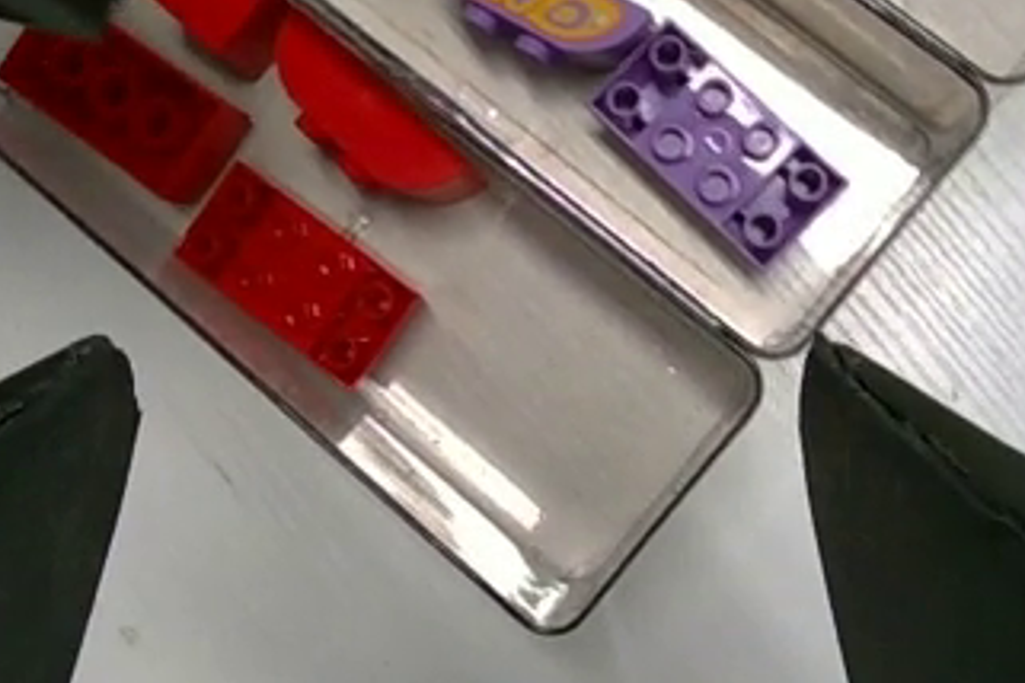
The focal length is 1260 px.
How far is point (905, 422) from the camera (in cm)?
11.7
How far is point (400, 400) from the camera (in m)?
0.345
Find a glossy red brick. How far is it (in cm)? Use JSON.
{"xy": [359, 116], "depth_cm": 32.2}
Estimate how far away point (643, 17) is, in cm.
31.0
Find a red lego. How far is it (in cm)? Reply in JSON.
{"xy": [295, 276], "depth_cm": 33.1}
